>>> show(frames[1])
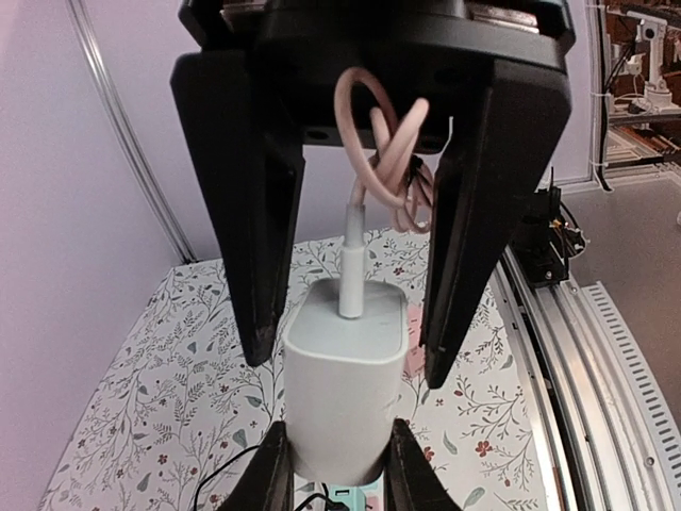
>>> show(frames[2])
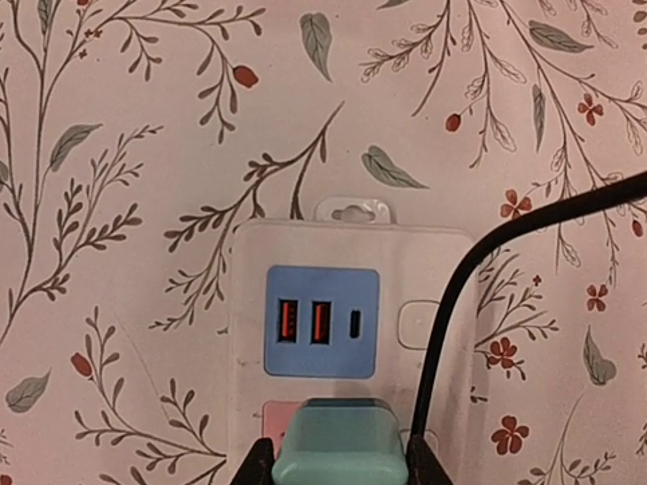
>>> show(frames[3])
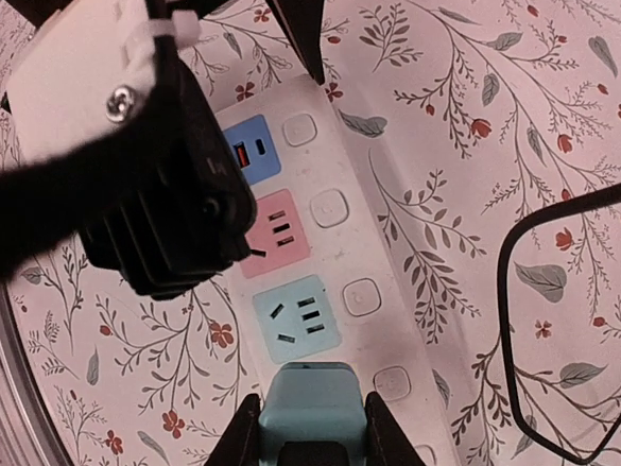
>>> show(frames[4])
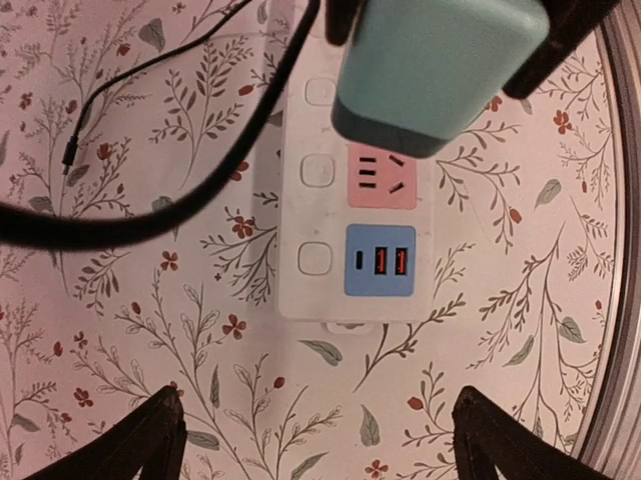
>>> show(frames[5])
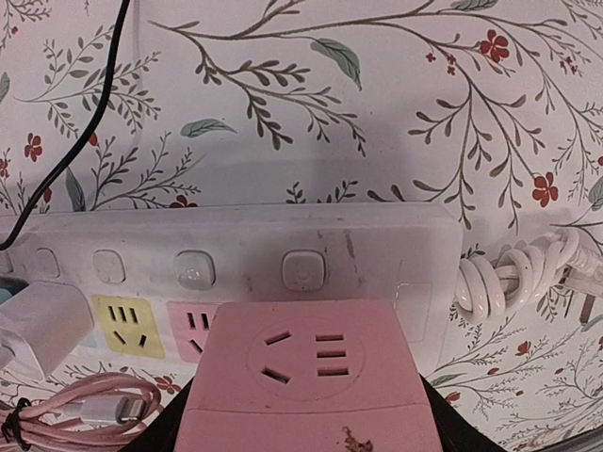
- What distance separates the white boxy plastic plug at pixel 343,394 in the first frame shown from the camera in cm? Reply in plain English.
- The camera is separated from the white boxy plastic plug at pixel 343,394 in the first frame shown by 7.1 centimetres.
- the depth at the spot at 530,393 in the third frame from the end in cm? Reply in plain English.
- The camera sees the spot at 530,393 in the third frame from the end at a depth of 15.9 centimetres.
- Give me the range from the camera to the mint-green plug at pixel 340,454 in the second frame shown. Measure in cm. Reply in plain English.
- The mint-green plug at pixel 340,454 in the second frame shown appears at a camera distance of 7.7 centimetres.
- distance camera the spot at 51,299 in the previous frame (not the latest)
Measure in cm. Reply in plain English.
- Seen from the camera, the spot at 51,299 in the previous frame (not the latest) lies at a depth of 18.7 centimetres.
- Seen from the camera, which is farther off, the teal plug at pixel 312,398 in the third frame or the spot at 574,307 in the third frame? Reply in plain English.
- In terms of distance to the camera, between the teal plug at pixel 312,398 in the third frame and the spot at 574,307 in the third frame the larger belongs to the spot at 574,307 in the third frame.
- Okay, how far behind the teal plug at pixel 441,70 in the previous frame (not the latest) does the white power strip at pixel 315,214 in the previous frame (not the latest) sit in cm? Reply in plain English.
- The white power strip at pixel 315,214 in the previous frame (not the latest) sits deeper in the scene than the teal plug at pixel 441,70 in the previous frame (not the latest), by 11.4 centimetres.
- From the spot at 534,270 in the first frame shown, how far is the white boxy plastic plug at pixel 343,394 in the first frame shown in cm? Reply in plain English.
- Measured point to point, the spot at 534,270 in the first frame shown and the white boxy plastic plug at pixel 343,394 in the first frame shown are 53.0 centimetres apart.
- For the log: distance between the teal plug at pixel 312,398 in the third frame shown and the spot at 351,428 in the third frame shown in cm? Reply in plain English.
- The spot at 351,428 in the third frame shown lies at a distance from the teal plug at pixel 312,398 in the third frame shown of about 1.3 centimetres.
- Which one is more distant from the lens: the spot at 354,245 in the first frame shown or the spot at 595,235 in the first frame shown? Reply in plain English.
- Of the spot at 354,245 in the first frame shown and the spot at 595,235 in the first frame shown, the more distant from the viewpoint is the spot at 595,235 in the first frame shown.
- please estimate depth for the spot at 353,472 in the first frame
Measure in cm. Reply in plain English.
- The z-distance from the camera to the spot at 353,472 in the first frame is 7.9 centimetres.
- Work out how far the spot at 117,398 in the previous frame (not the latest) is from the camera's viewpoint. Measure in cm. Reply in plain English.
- The photo places the spot at 117,398 in the previous frame (not the latest) at a depth of 18.6 centimetres.
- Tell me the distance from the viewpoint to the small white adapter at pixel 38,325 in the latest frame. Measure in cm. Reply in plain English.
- The z-distance from the camera to the small white adapter at pixel 38,325 in the latest frame is 9.7 centimetres.
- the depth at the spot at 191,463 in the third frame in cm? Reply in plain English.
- The depth of the spot at 191,463 in the third frame is 19.3 centimetres.
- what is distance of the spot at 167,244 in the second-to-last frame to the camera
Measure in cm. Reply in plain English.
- Measured from the camera, the spot at 167,244 in the second-to-last frame is 18.9 centimetres away.
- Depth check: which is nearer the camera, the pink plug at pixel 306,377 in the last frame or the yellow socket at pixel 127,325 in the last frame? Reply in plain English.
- Measured from the camera, the closer of the pink plug at pixel 306,377 in the last frame and the yellow socket at pixel 127,325 in the last frame is the pink plug.
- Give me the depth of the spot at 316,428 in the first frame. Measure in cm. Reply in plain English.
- The depth of the spot at 316,428 in the first frame is 7.6 centimetres.
